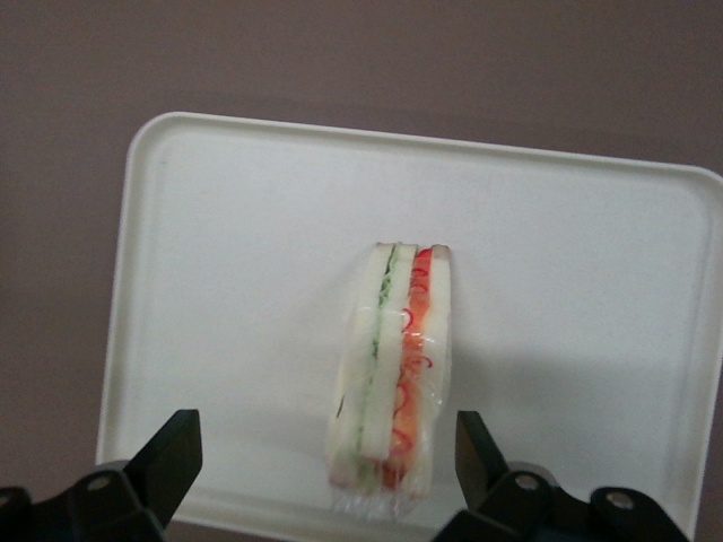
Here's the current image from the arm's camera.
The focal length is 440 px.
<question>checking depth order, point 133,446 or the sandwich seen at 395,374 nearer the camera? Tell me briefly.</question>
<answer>The sandwich seen at 395,374.</answer>
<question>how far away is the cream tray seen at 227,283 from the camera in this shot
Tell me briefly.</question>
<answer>Depth: 0.291 m.</answer>
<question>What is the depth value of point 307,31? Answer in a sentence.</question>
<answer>That's 0.284 m.</answer>
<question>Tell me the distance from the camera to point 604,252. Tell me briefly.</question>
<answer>About 0.269 m.</answer>
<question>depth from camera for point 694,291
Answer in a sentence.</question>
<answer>I'd say 0.265 m.</answer>
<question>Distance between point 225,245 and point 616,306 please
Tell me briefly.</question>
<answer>roughly 0.252 m</answer>
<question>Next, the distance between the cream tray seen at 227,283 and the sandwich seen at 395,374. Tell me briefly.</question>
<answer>Best guess: 0.141 m.</answer>
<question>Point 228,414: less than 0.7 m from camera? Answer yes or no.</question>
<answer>Yes</answer>
